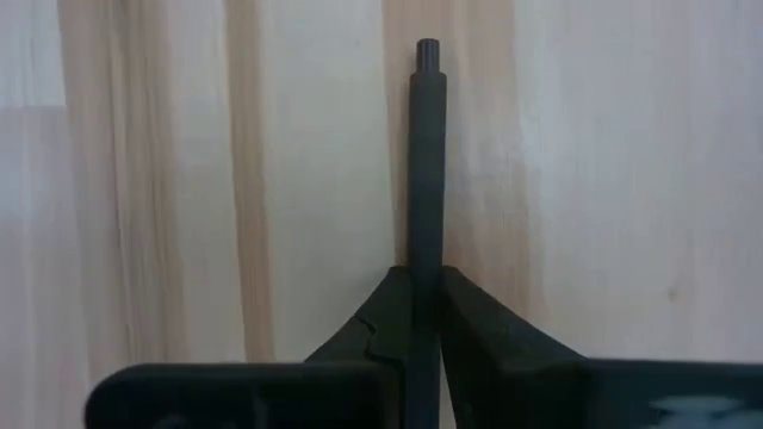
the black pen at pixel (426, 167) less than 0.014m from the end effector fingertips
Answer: No
